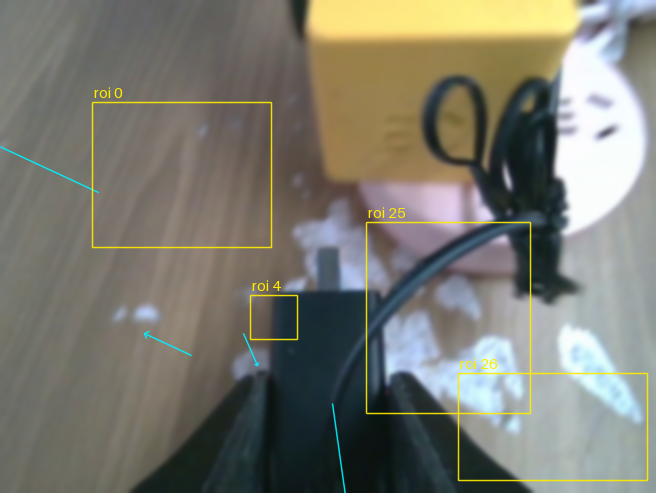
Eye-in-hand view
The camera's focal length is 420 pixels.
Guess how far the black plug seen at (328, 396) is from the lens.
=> 3.4 inches
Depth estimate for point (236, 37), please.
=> 8.2 inches
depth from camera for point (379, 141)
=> 4.9 inches
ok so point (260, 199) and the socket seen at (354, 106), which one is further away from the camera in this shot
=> point (260, 199)
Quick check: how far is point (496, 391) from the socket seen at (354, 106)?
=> 4.3 inches
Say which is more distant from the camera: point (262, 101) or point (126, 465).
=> point (262, 101)
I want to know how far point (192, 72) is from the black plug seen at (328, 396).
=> 6.9 inches
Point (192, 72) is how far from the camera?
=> 8.0 inches
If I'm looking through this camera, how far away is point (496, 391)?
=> 5.8 inches
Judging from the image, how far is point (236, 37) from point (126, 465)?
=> 7.6 inches
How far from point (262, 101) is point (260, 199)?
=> 2.0 inches
